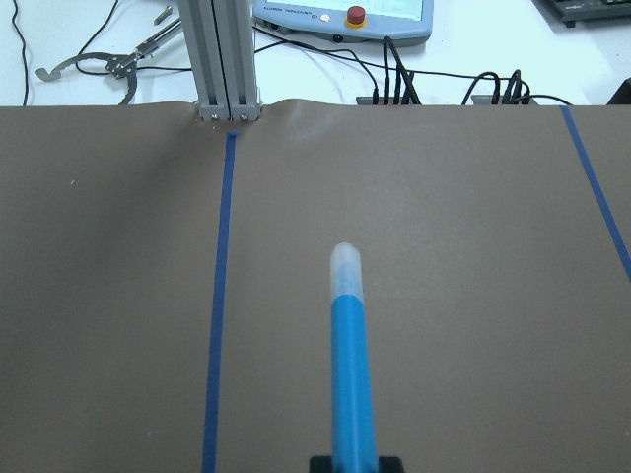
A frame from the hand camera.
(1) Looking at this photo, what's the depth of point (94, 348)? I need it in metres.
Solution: Roughly 0.39 m.
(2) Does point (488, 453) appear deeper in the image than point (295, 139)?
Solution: No
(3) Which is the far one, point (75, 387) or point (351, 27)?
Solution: The more distant is point (351, 27).
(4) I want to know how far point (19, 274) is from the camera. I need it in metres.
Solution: 0.42 m, roughly.
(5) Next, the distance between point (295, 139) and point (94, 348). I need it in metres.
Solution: About 0.29 m, straight-line.
